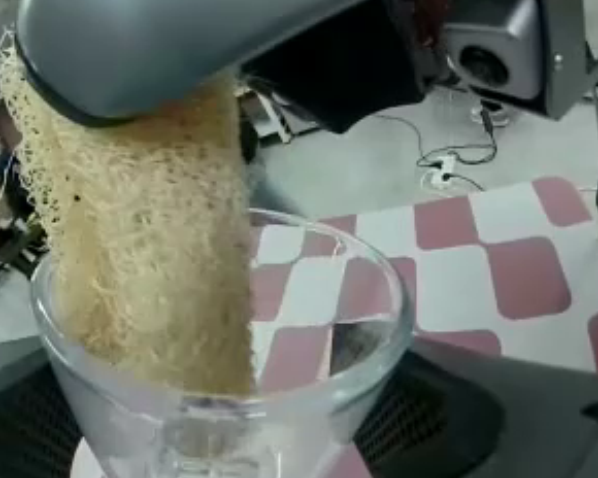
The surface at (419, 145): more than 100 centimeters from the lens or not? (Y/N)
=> Y
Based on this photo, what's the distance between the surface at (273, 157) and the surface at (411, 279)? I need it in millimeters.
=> approximately 2415 millimeters
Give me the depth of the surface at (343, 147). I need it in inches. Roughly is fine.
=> approximately 89 inches
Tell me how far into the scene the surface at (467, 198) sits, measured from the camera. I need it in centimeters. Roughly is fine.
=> approximately 37 centimeters
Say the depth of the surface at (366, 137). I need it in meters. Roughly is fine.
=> approximately 2.22 meters
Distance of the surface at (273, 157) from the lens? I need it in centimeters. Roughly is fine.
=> approximately 261 centimeters
